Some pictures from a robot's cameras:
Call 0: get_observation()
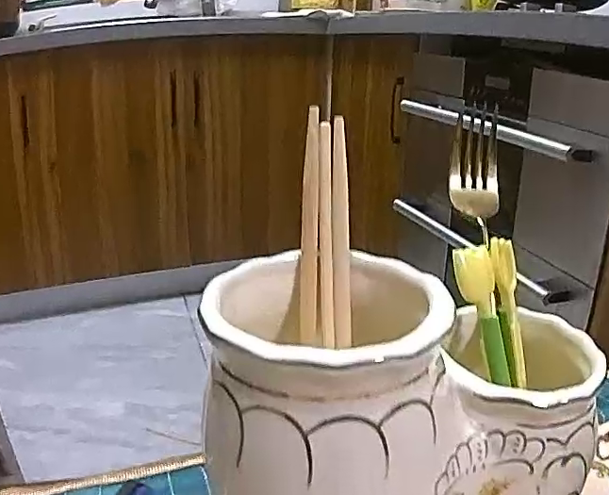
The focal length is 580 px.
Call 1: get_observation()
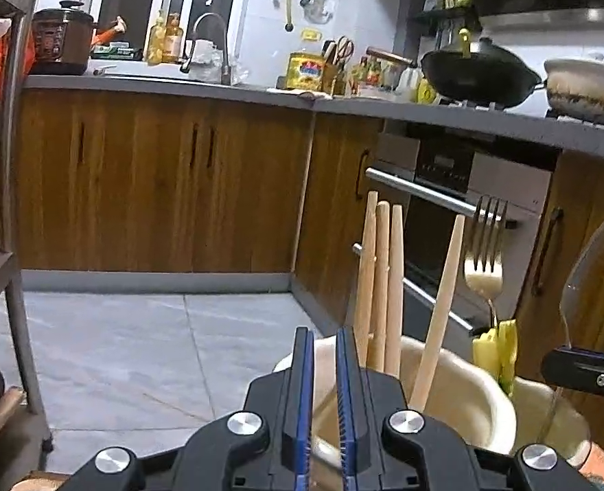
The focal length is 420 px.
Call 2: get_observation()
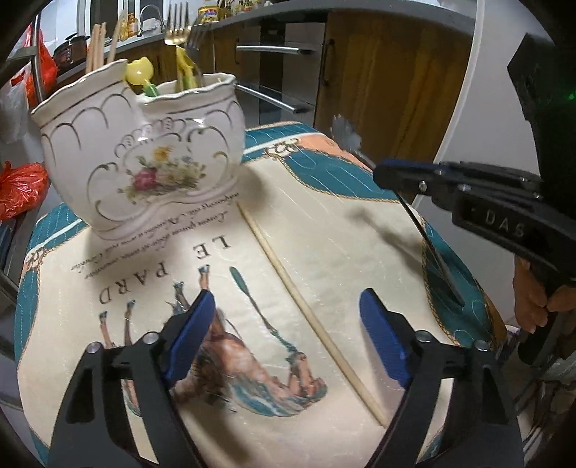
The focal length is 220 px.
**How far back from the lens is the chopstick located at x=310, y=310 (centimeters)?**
12.7 centimeters.

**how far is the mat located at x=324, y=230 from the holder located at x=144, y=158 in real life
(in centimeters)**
14.3 centimeters.

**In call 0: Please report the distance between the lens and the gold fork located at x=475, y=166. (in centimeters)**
29.0 centimeters.

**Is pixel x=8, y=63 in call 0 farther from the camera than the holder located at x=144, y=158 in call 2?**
Yep.

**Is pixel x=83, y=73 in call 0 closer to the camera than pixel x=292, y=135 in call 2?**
Nope.

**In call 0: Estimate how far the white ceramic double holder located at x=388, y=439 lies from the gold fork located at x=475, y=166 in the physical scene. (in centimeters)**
17.1 centimeters.

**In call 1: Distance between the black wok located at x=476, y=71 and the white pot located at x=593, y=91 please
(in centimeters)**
37.3 centimeters.

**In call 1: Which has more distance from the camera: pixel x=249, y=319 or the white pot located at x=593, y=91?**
Pixel x=249, y=319.

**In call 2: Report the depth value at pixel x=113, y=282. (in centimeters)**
12.4 centimeters.

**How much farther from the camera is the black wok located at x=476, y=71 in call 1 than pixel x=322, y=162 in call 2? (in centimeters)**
76.9 centimeters.

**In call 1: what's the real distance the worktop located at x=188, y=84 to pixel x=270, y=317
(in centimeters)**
87.7 centimeters.

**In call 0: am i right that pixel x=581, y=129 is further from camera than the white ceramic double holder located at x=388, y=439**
Yep.

